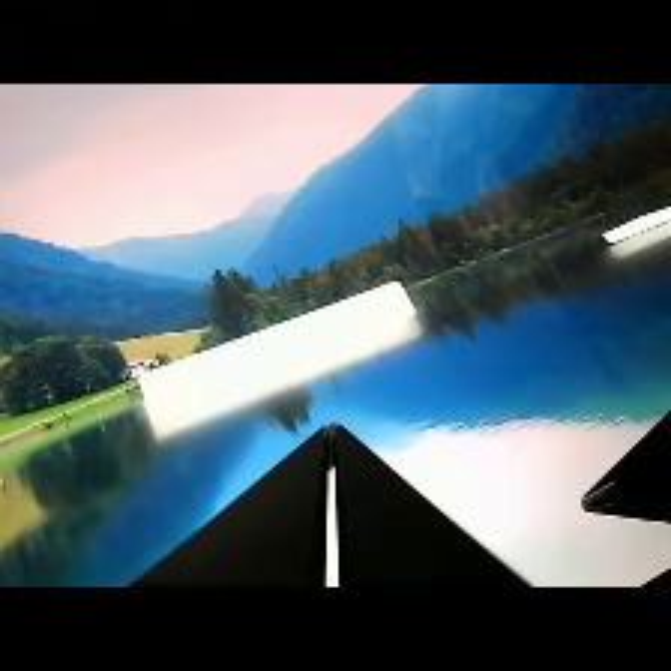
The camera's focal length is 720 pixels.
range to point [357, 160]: 65.1 cm
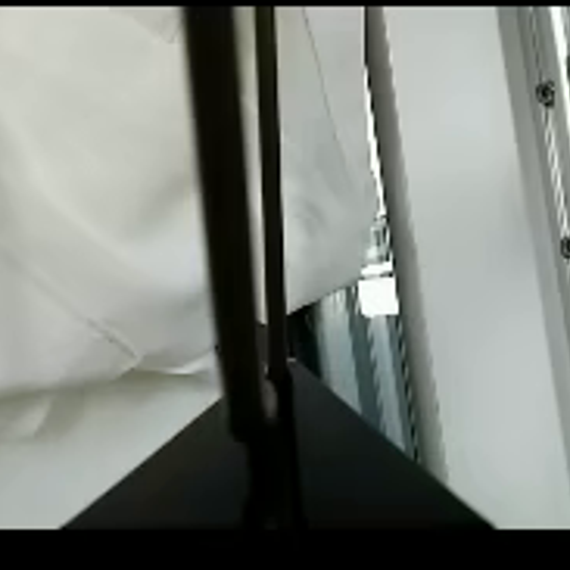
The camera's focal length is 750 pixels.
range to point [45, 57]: 23.0 cm
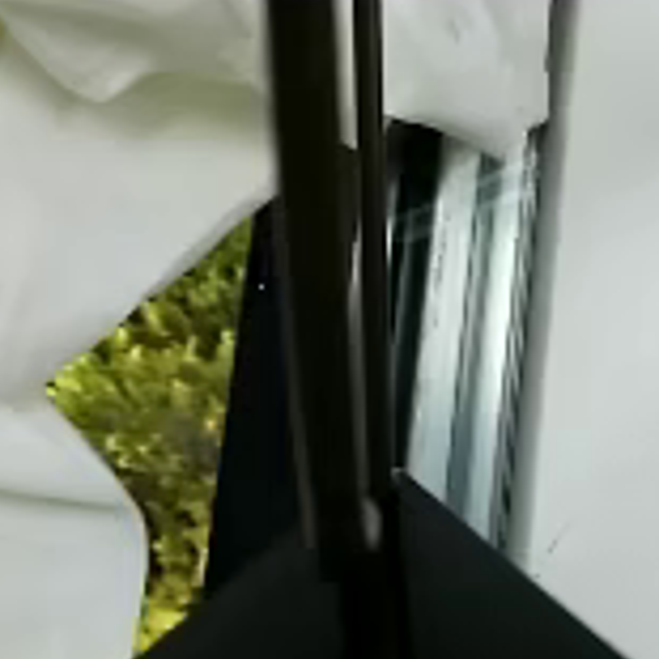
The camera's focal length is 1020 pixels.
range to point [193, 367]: 31.8 cm
